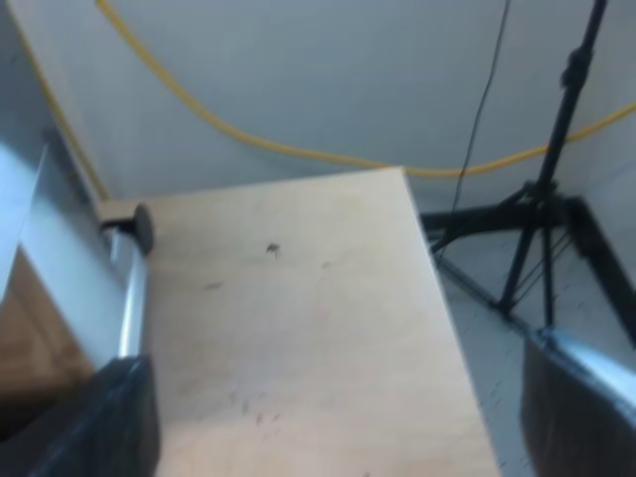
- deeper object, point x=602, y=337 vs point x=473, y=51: point x=602, y=337
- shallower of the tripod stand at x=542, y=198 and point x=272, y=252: point x=272, y=252
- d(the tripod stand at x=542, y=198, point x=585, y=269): 531 mm
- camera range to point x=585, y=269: 1603 mm
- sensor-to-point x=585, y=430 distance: 97 mm
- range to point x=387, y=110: 1221 mm
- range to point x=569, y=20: 1136 mm
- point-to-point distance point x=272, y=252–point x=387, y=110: 680 mm
